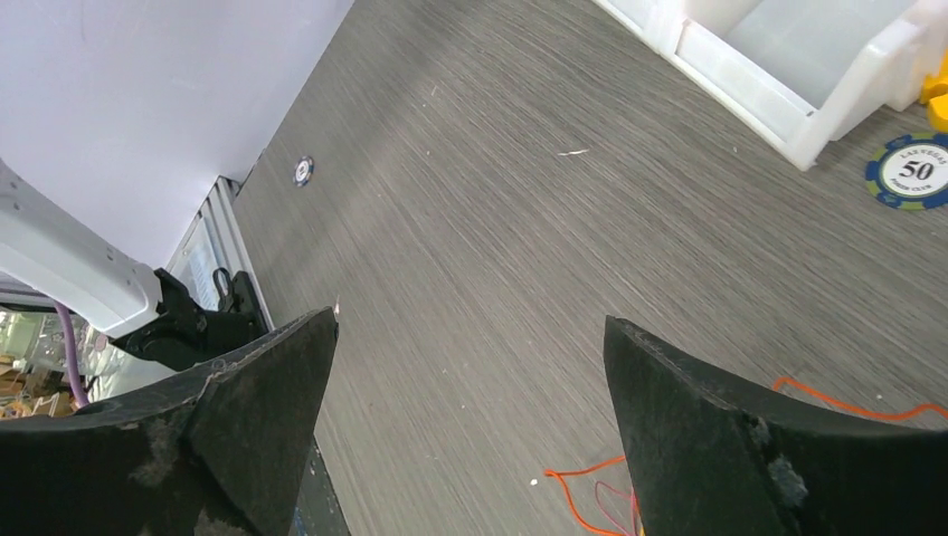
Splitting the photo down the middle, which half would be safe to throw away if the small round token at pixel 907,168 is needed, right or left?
Left.
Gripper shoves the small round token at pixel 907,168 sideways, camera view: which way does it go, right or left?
Right.
